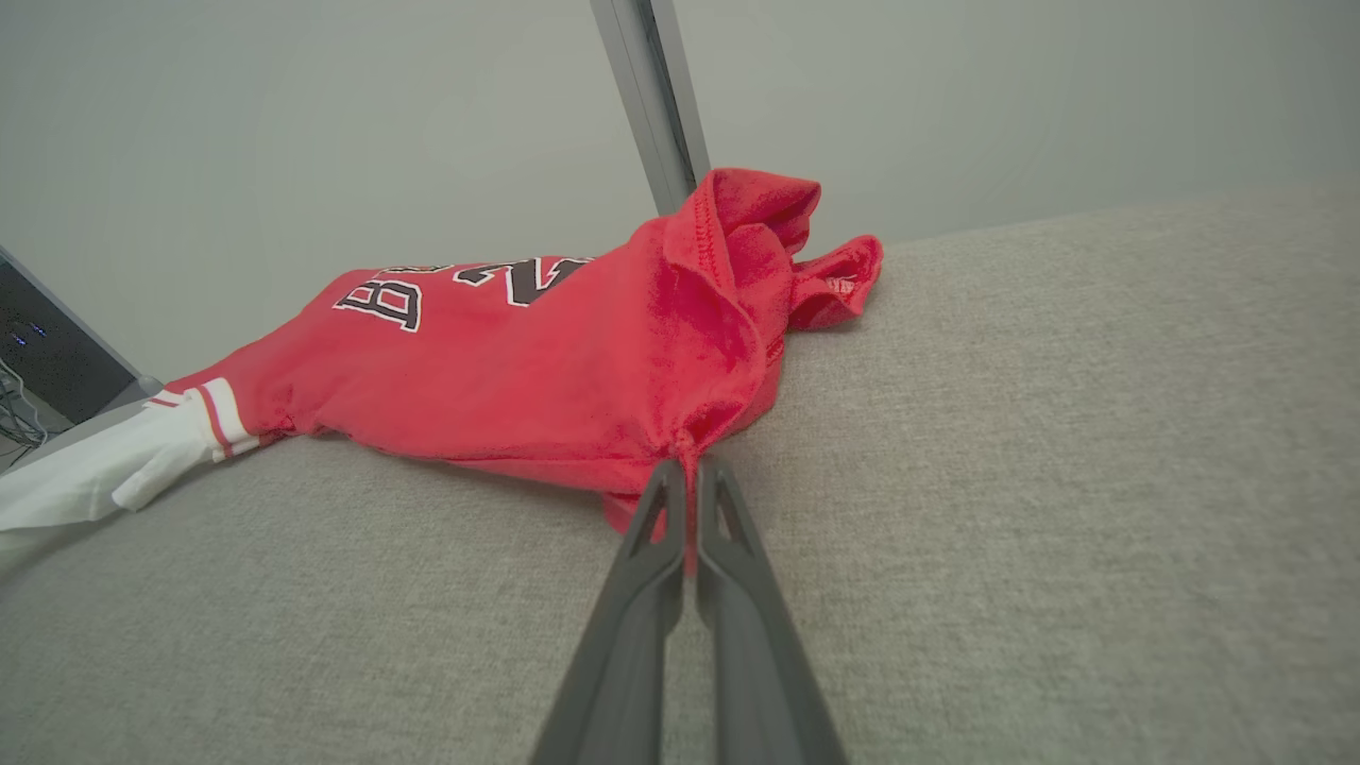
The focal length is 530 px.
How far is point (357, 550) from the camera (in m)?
0.17
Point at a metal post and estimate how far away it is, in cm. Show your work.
Position in the image: (649, 96)
Edge pixels: (624, 108), (692, 86)
Apparent size = sqrt((692 - 624)**2 + (108 - 86)**2) = 71 px
True size ~ 6.8 cm
Depth = focal length * true size / apparent size = 530 * 6.8 / 71 = 50.8 cm
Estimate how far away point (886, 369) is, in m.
0.17
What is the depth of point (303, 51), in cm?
50.3
